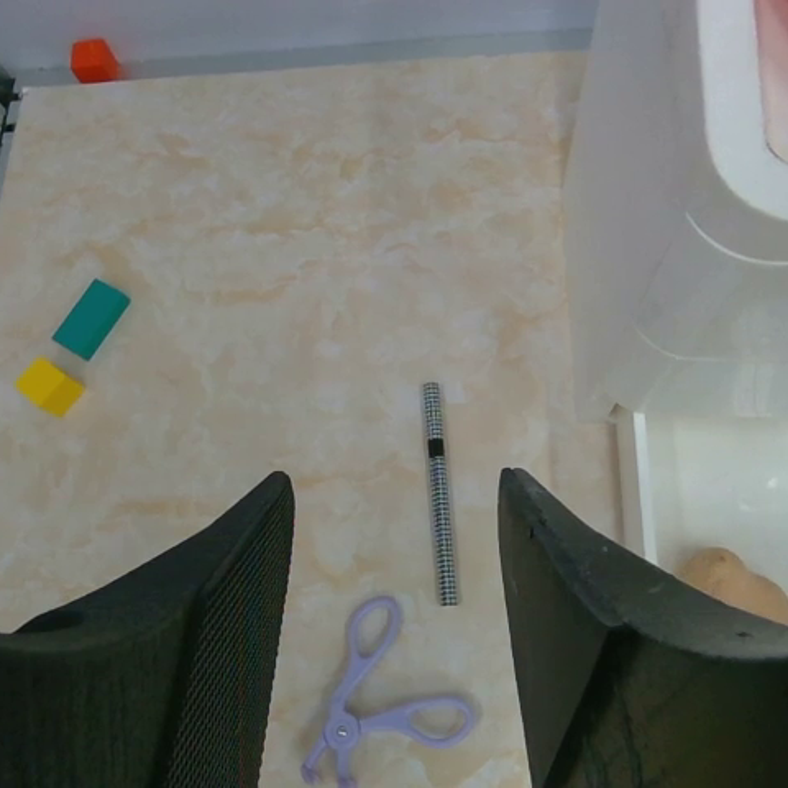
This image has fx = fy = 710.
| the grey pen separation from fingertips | 268 mm. |
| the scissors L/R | Left. |
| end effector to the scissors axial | 22 mm. |
